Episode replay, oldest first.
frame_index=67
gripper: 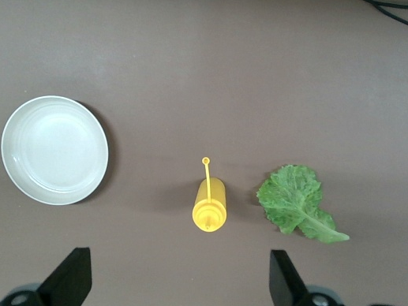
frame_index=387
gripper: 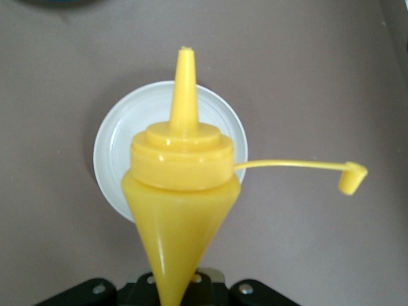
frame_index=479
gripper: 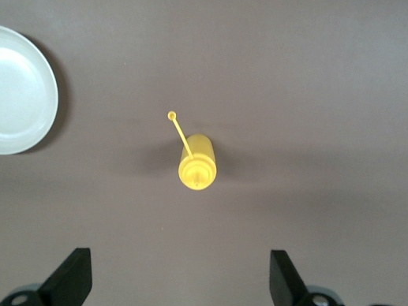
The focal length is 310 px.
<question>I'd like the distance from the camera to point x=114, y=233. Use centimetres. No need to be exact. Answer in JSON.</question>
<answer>{"answer_cm": 55}</answer>
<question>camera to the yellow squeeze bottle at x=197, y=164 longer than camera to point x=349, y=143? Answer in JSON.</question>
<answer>{"answer": false}</answer>
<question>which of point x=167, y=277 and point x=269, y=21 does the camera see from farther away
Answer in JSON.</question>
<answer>{"answer": "point x=167, y=277"}</answer>
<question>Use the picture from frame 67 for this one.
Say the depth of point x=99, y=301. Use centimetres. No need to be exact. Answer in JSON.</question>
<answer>{"answer_cm": 61}</answer>
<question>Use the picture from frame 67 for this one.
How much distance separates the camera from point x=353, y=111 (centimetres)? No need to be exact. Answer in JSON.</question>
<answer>{"answer_cm": 53}</answer>
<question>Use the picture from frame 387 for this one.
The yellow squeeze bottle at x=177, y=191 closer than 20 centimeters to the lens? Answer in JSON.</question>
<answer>{"answer": true}</answer>
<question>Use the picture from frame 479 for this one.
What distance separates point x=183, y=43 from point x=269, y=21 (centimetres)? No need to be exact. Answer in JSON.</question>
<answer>{"answer_cm": 14}</answer>
